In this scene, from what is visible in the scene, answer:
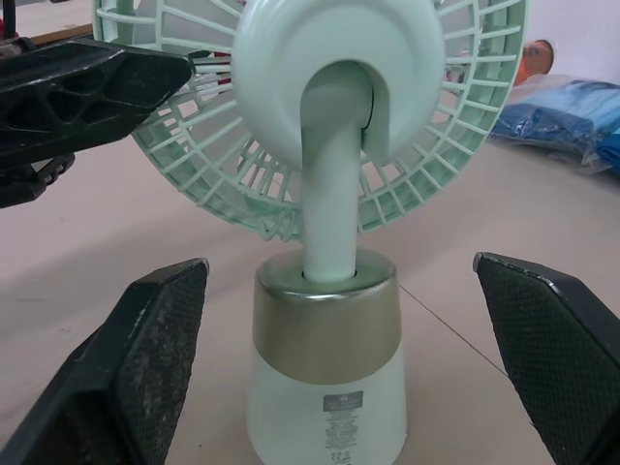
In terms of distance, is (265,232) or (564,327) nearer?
(564,327)

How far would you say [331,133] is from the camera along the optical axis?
92 millimetres

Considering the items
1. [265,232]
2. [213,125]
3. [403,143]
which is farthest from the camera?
[265,232]

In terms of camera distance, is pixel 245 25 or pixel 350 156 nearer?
pixel 245 25

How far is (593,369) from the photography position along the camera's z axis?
0.194 feet

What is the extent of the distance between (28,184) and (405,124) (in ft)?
0.400

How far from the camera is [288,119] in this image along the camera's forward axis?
7.6cm

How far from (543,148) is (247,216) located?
35.5 centimetres

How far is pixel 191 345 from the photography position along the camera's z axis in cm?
8.6

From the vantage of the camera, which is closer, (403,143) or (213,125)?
(403,143)

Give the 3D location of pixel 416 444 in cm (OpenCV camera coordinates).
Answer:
(5.1, 10.1, 18.4)

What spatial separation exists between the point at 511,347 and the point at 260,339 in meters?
0.086

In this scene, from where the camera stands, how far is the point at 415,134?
84 millimetres

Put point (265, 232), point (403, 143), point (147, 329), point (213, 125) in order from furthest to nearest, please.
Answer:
point (265, 232) > point (213, 125) > point (403, 143) > point (147, 329)

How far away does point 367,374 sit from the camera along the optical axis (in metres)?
0.134

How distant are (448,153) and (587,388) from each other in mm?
96

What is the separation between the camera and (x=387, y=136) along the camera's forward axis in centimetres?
8.3

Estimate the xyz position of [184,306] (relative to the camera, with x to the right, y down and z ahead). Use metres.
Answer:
(-0.027, 0.015, 0.081)

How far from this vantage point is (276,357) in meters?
0.136

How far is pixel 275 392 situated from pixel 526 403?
3.46 inches

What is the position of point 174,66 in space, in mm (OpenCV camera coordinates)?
(-37, -46, 104)

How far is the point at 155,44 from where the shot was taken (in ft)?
0.348

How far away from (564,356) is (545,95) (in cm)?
41.7
